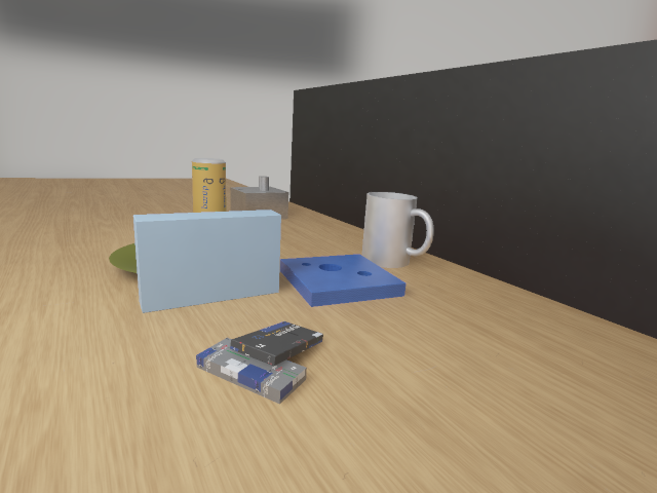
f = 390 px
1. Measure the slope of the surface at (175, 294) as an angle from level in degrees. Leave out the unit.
90
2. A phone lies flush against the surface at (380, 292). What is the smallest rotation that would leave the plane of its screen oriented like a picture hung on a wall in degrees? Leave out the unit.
0
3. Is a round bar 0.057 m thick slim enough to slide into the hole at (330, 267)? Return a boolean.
False
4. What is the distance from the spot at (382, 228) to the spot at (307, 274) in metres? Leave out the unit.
0.149
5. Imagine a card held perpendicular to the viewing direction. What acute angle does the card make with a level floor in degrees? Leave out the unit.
75
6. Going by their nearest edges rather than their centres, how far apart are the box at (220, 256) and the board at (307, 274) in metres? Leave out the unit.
0.023
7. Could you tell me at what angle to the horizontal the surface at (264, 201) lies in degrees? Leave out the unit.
90
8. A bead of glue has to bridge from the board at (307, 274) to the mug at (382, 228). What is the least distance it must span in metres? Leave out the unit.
0.017
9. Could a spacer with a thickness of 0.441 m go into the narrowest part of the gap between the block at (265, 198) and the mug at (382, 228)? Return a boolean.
False
